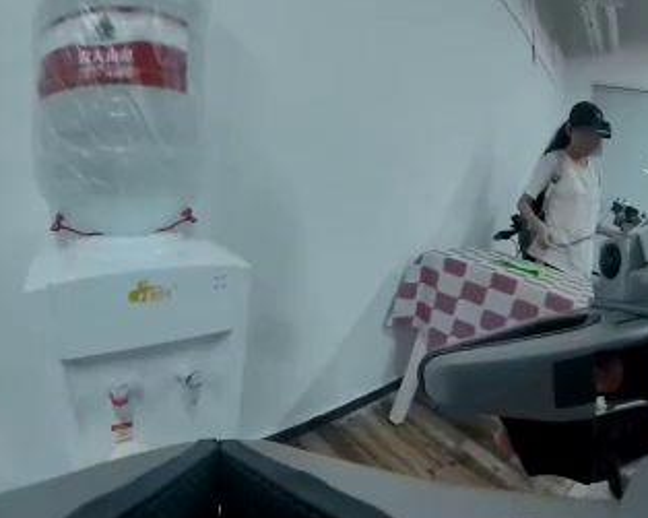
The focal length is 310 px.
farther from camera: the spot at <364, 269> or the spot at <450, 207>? The spot at <450, 207> is the more distant one.
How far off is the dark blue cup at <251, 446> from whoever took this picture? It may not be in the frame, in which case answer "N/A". N/A
